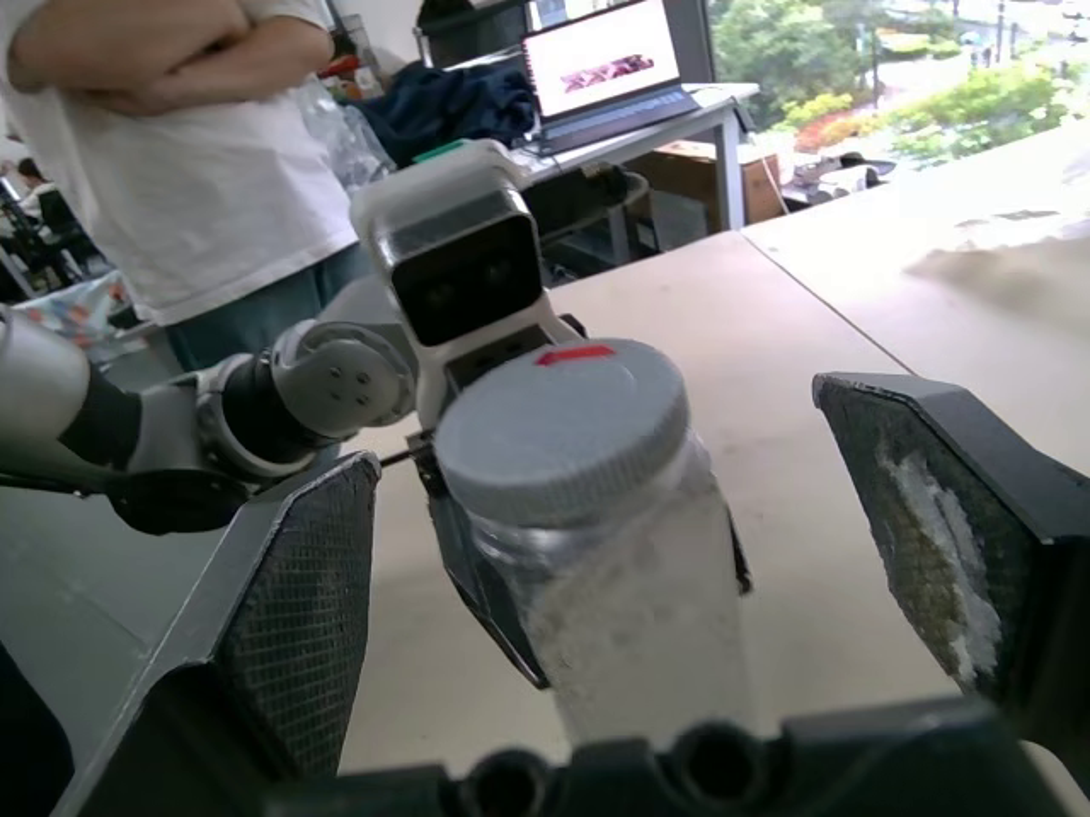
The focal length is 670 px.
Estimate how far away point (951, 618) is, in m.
0.071
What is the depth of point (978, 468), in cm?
6.5
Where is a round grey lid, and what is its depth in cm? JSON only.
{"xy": [532, 434], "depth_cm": 11.2}
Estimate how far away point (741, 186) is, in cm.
141.3
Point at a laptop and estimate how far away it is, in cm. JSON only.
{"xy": [603, 72], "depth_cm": 151.2}
